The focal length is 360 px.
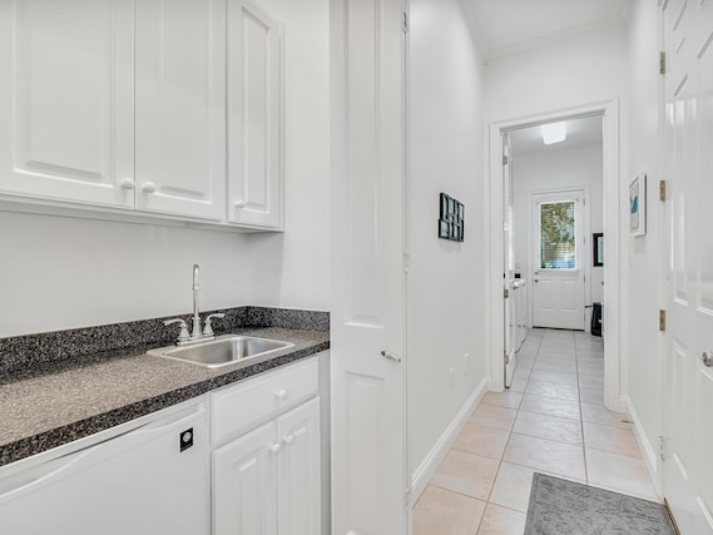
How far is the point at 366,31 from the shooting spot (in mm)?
1451

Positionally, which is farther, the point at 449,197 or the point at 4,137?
the point at 449,197

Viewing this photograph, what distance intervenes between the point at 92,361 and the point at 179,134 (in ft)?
2.98

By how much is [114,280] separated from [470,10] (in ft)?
10.2

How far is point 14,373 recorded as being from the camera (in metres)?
1.14

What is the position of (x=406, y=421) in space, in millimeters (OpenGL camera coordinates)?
(193, -596, -1412)

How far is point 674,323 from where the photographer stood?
65.2 inches

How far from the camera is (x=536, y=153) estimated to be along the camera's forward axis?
6.45 m

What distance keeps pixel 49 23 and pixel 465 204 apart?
2512 mm

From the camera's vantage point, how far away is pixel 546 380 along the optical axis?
12.1 ft

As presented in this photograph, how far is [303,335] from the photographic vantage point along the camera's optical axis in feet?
5.88

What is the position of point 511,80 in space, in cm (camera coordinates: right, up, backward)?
(142, 170, -334)

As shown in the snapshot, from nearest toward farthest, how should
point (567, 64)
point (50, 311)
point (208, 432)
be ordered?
point (208, 432)
point (50, 311)
point (567, 64)

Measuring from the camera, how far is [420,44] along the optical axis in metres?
2.02

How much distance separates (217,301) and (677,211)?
2.22 metres

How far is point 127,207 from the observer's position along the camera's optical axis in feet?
4.18

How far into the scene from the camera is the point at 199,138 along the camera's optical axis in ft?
4.98

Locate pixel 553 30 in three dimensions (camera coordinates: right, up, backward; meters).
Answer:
(1.66, 2.00, -3.10)

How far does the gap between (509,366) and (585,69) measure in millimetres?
2694

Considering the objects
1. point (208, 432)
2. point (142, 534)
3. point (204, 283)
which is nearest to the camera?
point (142, 534)

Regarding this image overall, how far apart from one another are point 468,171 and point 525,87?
3.57ft

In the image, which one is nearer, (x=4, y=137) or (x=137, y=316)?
(x=4, y=137)

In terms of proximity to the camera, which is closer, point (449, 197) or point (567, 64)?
point (449, 197)
